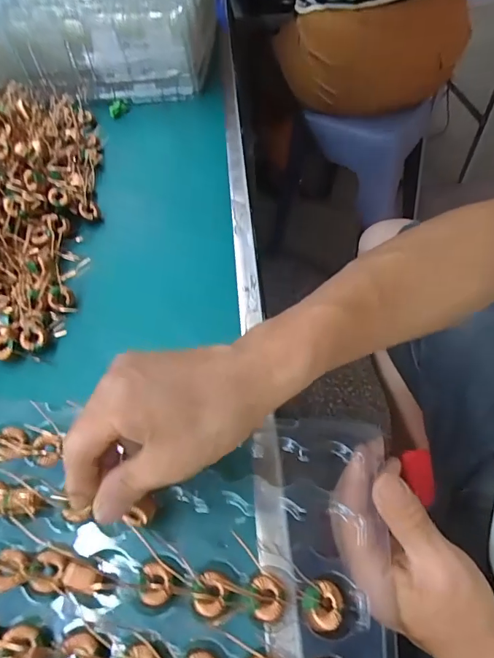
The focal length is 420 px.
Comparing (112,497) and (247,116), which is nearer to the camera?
(112,497)

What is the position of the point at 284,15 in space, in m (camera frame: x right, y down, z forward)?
(0.093, -0.766, 1.049)

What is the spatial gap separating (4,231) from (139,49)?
307mm

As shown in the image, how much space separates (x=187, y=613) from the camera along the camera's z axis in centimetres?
22.4

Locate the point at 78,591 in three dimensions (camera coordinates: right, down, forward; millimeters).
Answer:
(-95, 149, 234)

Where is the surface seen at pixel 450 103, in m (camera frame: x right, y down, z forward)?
(0.719, -0.793, 1.478)

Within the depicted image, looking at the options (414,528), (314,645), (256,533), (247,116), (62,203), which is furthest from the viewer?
(247,116)

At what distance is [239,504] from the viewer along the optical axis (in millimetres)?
265

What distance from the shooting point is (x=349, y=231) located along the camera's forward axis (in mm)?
1295

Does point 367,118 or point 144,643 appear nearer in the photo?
point 144,643

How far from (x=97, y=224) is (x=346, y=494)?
0.365 m

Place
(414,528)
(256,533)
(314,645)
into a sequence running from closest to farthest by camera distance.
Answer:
(314,645)
(414,528)
(256,533)

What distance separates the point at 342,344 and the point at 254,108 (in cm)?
117.2

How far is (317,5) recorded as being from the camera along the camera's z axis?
856 millimetres

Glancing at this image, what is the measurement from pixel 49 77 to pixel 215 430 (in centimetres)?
57.8

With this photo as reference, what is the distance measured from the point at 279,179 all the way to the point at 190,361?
1300mm

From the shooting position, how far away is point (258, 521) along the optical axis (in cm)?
25.9

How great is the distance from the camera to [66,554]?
0.820 ft

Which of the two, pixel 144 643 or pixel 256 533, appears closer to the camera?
pixel 144 643

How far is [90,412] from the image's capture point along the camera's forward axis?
21.5 centimetres

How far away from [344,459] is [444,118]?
5.302ft

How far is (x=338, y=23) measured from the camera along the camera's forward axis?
84.5cm

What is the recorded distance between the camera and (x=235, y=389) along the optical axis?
0.729 ft
